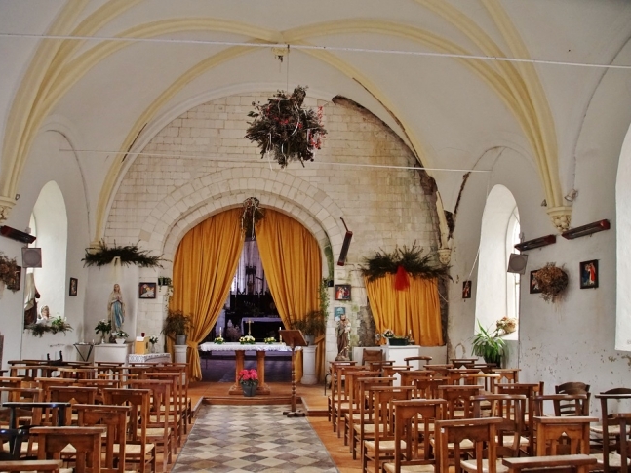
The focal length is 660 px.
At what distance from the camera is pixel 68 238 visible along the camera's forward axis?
11.9 m

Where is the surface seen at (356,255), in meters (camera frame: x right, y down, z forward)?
(0.85, 0.38, 13.70)

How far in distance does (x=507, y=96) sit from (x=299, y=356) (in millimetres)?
7152

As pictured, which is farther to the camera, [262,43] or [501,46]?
[262,43]

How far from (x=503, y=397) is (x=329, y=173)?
9.32 meters

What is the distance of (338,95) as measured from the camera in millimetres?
13945

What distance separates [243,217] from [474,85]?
234 inches

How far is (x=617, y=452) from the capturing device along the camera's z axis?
540 cm

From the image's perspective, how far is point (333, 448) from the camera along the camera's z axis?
758 centimetres

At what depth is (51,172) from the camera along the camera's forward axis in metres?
11.0

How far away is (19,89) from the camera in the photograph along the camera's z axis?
847cm

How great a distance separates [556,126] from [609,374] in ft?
10.7

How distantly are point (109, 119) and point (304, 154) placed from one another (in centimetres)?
529

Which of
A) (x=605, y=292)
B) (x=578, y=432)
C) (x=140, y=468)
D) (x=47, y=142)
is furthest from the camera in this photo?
(x=47, y=142)

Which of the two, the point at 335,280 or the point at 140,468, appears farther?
the point at 335,280

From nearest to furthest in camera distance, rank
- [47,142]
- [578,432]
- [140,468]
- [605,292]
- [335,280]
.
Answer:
[578,432] < [140,468] < [605,292] < [47,142] < [335,280]

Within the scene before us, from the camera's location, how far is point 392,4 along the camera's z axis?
979 centimetres

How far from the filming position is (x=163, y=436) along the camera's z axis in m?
6.14

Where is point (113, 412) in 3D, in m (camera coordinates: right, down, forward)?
(-1.35, 1.18, 4.38)

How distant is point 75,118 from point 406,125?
244 inches

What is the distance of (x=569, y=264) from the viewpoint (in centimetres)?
904

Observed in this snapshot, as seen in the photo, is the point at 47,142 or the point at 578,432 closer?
the point at 578,432

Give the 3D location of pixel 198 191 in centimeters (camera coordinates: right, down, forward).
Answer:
(-244, -93, 1365)
